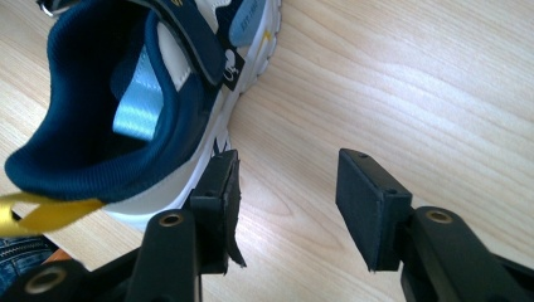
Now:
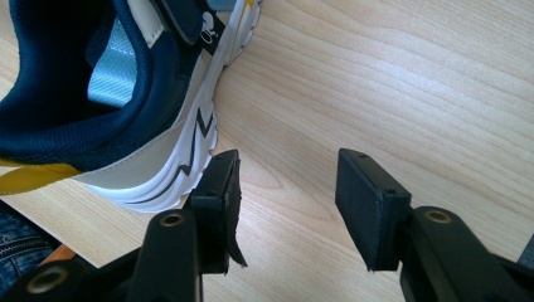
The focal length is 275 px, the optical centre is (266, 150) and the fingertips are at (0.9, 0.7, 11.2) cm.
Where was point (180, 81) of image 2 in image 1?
[202, 117]
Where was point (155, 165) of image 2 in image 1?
[174, 192]
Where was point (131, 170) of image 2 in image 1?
[152, 199]
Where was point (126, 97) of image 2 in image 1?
[150, 130]
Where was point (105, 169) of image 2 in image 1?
[129, 200]
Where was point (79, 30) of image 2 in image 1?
[106, 63]
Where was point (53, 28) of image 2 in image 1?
[83, 63]
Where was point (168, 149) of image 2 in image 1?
[185, 178]
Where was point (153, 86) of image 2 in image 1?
[177, 125]
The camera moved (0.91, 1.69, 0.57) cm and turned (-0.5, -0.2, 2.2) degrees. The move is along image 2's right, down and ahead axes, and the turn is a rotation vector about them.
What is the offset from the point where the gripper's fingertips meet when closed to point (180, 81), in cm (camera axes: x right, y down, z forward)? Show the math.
Same point in image 1: (202, 117)
Lens distortion: small
With the camera's turn undone = (202, 117) rotated by (0.5, 0.2, -2.2) degrees = (202, 117)
Shift in y = 117 - 81 = 36 px
Pixels from centre = 117 - 150 = -33 px
Depth = (focal length * move down - pixels from centre * move ahead) / shift = (275 * 1.69 - (-33) * 0.57) / 36 = (464.75 - (-18.81)) / 36 = 483.56 / 36 = 13.4 cm
Right of the camera = (x - centre x) * depth / focal length = (180 - 266) * 13.4 / 275 = -4.2 cm
Down from the camera = (y - centre y) * depth / focal length = (81 - 150) * 13.4 / 275 = -3.4 cm
Offset = (right, down, depth) - fingertips = (-4.2, -3.4, 13.4) - (0.9, 0.7, 11.2) = (-5.1, -4.1, 2.2) cm
Between the fingers? no
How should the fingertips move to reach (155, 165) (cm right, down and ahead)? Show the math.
Same point in image 1: (174, 192)
Lens distortion: small
With the camera's turn undone = (174, 192) rotated by (0.5, 0.2, -2.2) degrees = (177, 193)
Shift in y = 193 - 165 = 28 px
Pixels from centre = 193 - 150 = 43 px
Depth = (focal length * move down - pixels from centre * move ahead) / shift = (275 * 1.69 - 43 * 0.57) / 28 = (464.75 - 24.51) / 28 = 440.24 / 28 = 15.7 cm
Right of the camera = (x - centre x) * depth / focal length = (155 - 266) * 15.7 / 275 = -6.3 cm
Down from the camera = (y - centre y) * depth / focal length = (165 - 150) * 15.7 / 275 = 0.9 cm
Offset = (right, down, depth) - fingertips = (-6.3, 0.9, 15.7) - (0.9, 0.7, 11.2) = (-7.2, 0.2, 4.5) cm
Between the fingers? no
